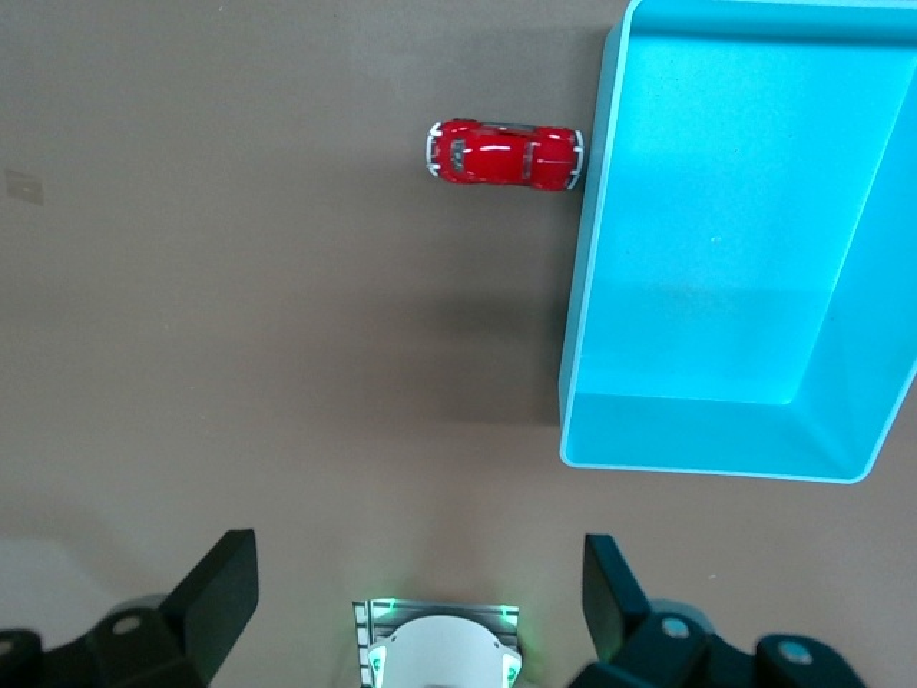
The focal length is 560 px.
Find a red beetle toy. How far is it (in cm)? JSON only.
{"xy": [505, 154], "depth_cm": 39.5}
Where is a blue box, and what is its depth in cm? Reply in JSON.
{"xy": [717, 242], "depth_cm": 45.0}
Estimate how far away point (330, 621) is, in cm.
67.6
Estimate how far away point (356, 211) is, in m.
0.453
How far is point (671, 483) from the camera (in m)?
0.559
